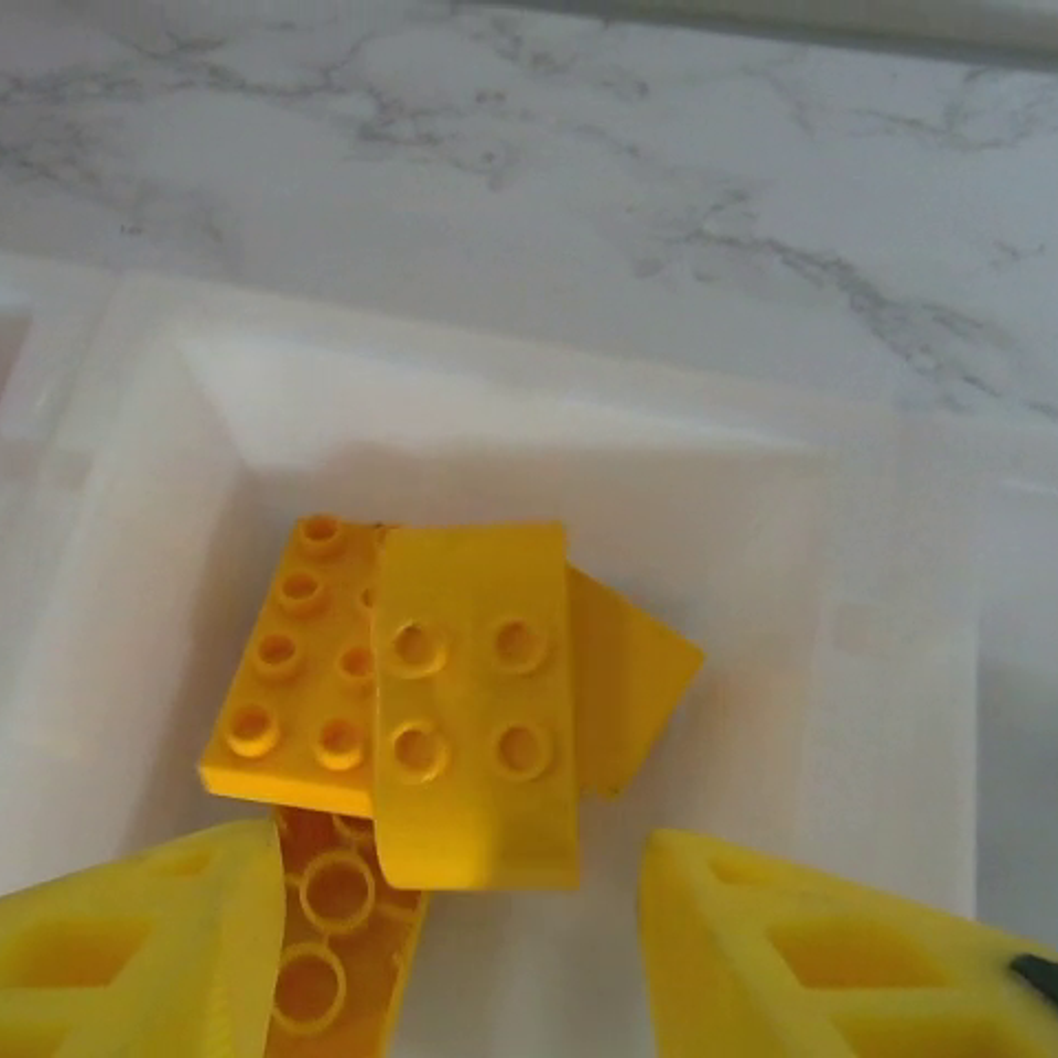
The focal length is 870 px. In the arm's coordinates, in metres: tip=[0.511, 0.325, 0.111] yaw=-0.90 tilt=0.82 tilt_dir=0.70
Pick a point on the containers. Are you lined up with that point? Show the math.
Containers: pixel (84, 441)
Spot straight below the gripper: (470, 877)
Error right in the image ~ -0.055 m
Error up in the image ~ 0.058 m
Image right, in the arm's axes = (cos(yaw), sin(yaw)) = (cos(-0.90), sin(-0.90)) = (0.622, -0.783)
Image up, in the arm's axes = (-sin(yaw), cos(yaw)) = (0.783, 0.622)
Move = error right * image right + error up * image up = -0.055 * (0.622, -0.783) + 0.058 * (0.783, 0.622) = (0.011, 0.079) m
Goal = tip + move = (0.511, 0.325) + (0.011, 0.079) = (0.522, 0.404) m
Length of the move = sqrt(0.011**2 + 0.079**2) = 0.080 m
Lined up (within 0.02 m)? 0.080 >= 0.02, so no
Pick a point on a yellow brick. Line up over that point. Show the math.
Yellow brick: pixel (477, 706)
Spot straight below the gripper: (470, 877)
Error right in the image ~ 0.001 m
Error up in the image ~ 0.024 m
Image right, in the arm's axes = (cos(yaw), sin(yaw)) = (cos(-0.90), sin(-0.90)) = (0.622, -0.783)
Image up, in the arm's axes = (-sin(yaw), cos(yaw)) = (0.783, 0.622)
Move = error right * image right + error up * image up = 0.001 * (0.622, -0.783) + 0.024 * (0.783, 0.622) = (0.019, 0.014) m
Goal = tip + move = (0.511, 0.325) + (0.019, 0.014) = (0.530, 0.339) m
Length of the move = sqrt(0.019**2 + 0.014**2) = 0.024 m
Lined up to begin with (within 0.02 m)? 0.024 >= 0.02, so no
